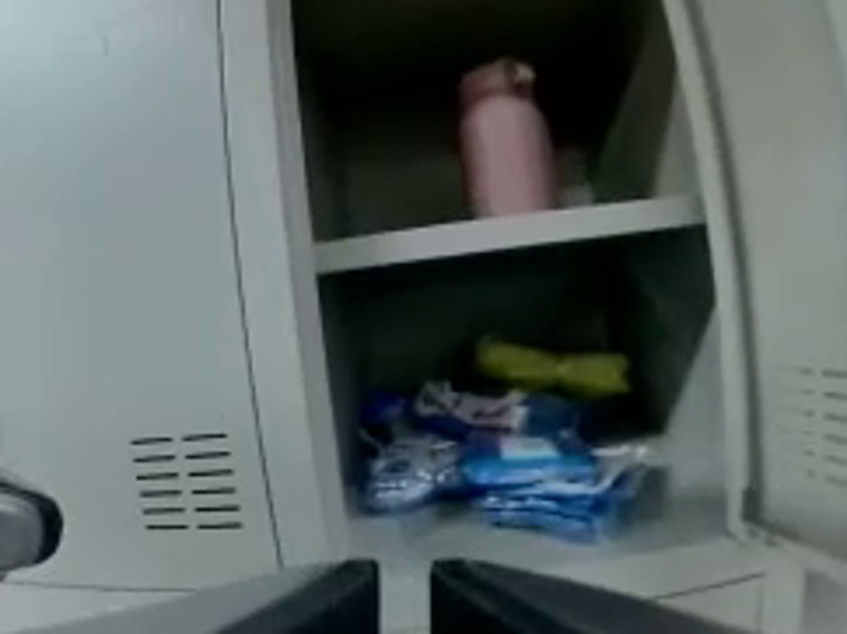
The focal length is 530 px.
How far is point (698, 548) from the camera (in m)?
0.279
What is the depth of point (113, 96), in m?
0.304
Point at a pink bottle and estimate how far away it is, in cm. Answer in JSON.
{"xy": [495, 138], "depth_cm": 40.1}
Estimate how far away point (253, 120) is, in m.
0.297
